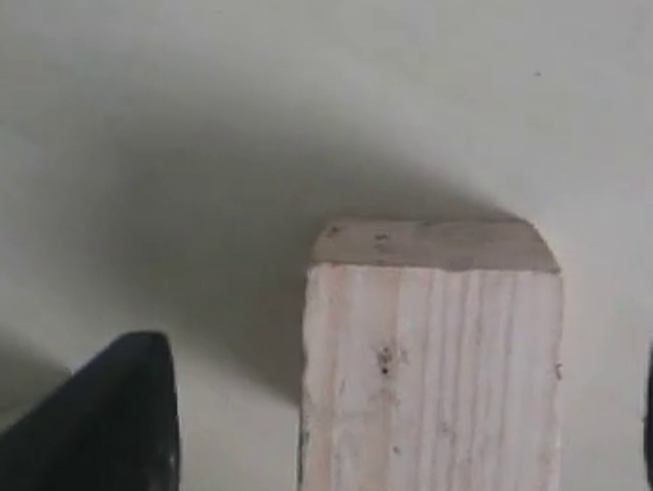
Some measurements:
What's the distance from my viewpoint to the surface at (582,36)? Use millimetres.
About 206 mm
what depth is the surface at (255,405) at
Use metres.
About 0.233 m
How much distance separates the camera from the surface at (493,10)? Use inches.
About 8.2 in
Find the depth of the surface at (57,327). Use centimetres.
About 23.5 cm
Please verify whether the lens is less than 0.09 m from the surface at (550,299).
Nope
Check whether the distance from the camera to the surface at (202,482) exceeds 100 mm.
Yep
